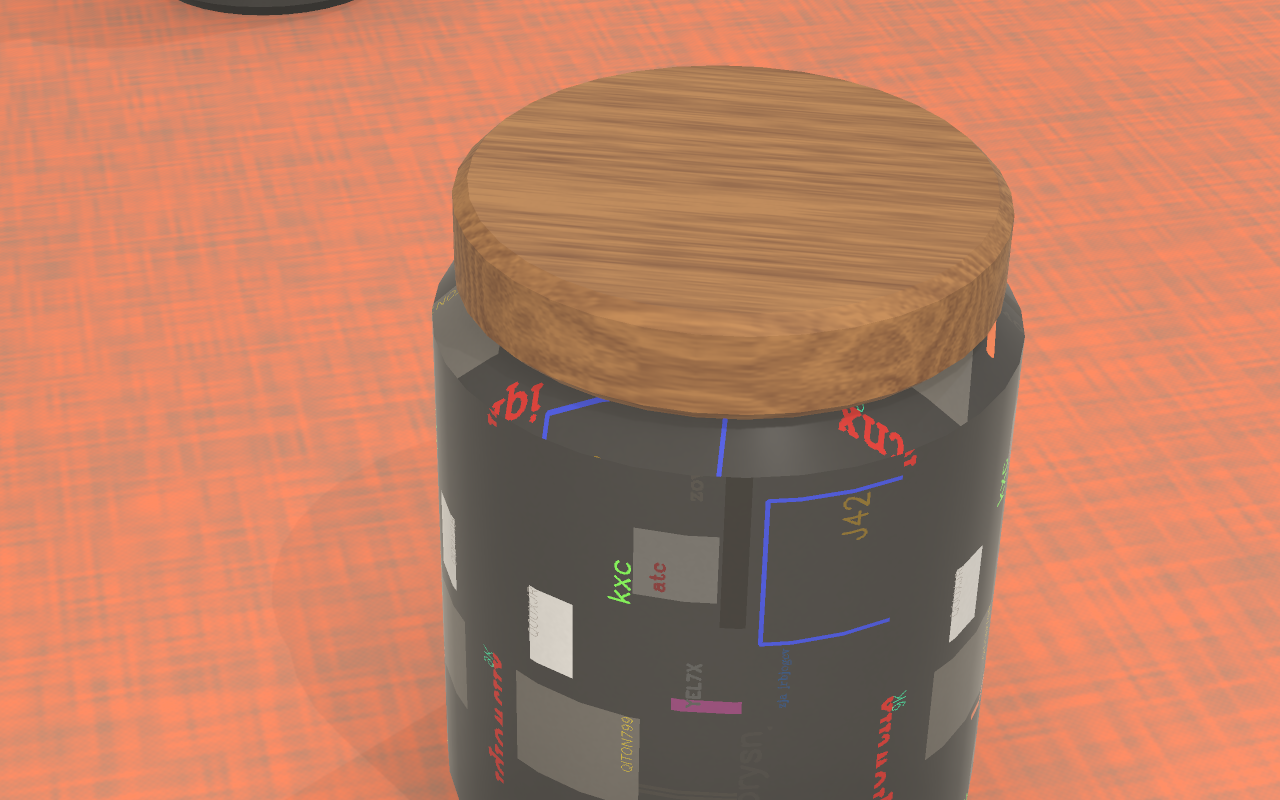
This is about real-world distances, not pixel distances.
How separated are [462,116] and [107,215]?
89 mm

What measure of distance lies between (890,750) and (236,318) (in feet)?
0.67

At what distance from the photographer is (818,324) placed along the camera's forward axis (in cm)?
28.2

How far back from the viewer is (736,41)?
23.32 inches

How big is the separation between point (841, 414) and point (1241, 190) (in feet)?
0.88

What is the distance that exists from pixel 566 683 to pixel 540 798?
23 millimetres

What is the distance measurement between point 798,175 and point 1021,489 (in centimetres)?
13.6

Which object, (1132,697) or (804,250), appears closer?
(804,250)

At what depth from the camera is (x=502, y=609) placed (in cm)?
31.5

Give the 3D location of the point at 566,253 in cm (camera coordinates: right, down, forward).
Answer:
(-0.9, -1.8, 29.2)

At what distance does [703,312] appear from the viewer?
0.922 ft

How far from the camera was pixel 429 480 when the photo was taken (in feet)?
1.41

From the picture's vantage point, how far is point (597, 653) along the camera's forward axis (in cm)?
30.7

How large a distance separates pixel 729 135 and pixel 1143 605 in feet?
0.43

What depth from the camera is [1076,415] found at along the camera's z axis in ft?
1.48

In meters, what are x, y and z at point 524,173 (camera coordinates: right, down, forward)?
(-0.015, -0.030, 0.310)

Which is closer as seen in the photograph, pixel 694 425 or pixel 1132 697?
pixel 694 425

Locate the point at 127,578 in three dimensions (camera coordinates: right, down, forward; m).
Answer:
(-0.087, 0.030, 0.404)

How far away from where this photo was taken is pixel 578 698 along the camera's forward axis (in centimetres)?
31.3

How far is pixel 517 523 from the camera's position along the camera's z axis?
0.30 m
